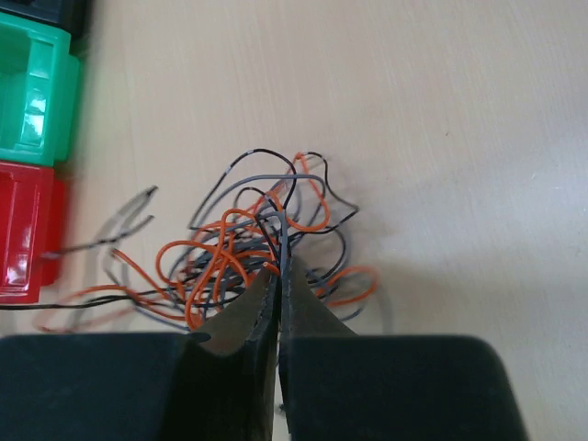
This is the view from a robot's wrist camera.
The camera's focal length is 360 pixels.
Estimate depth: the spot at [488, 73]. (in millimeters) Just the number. 172
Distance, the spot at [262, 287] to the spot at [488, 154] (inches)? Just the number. 5.0
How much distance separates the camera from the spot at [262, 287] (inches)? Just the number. 4.4
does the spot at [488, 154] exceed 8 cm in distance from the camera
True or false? True.
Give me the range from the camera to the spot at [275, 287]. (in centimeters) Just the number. 11.1
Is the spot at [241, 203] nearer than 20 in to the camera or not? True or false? True.
